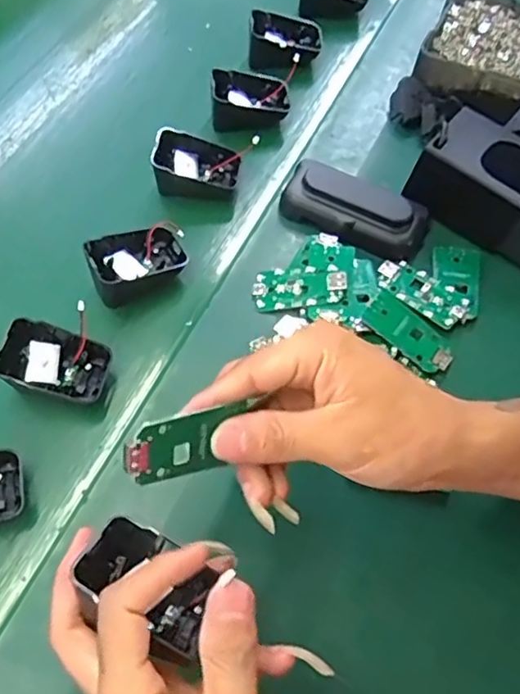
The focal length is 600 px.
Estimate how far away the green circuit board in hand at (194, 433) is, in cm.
27.4
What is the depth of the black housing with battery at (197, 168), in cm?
48.2
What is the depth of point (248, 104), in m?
0.51
